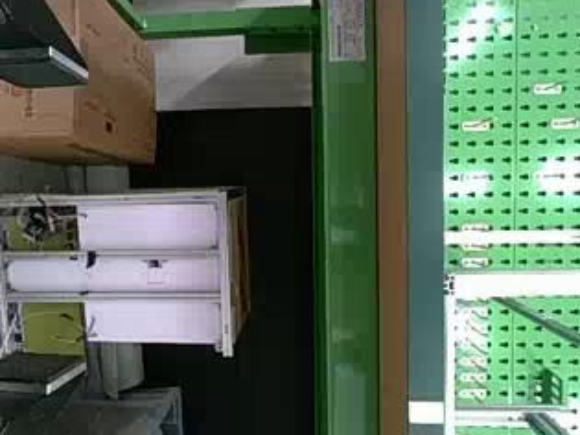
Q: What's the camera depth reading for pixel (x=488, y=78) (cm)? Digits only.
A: 117.2
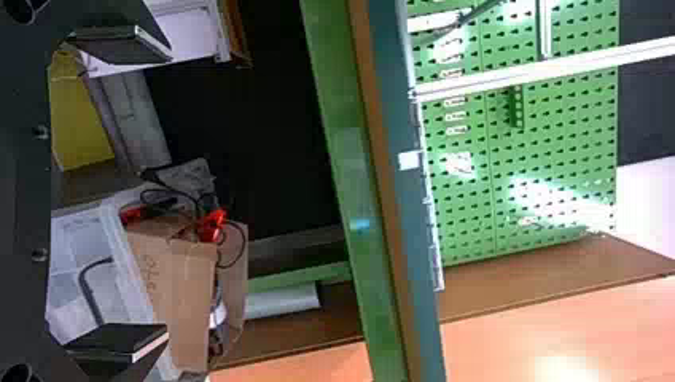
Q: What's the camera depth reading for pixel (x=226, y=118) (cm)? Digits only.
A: 120.8
